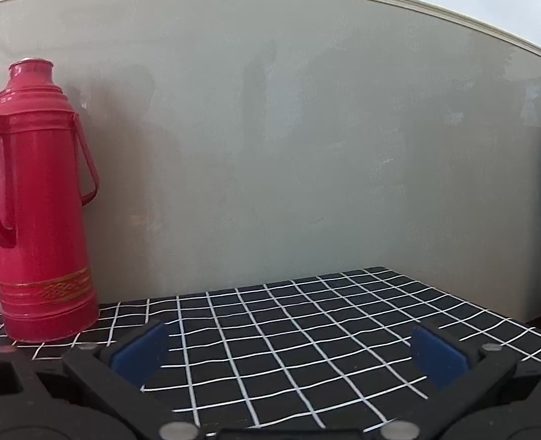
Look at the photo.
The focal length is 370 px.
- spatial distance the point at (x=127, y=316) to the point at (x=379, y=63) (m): 0.62
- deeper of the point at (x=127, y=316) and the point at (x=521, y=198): point at (x=521, y=198)
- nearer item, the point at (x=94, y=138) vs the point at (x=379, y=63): point at (x=94, y=138)
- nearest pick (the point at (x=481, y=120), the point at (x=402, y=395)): point at (x=402, y=395)
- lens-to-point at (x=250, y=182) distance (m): 0.61
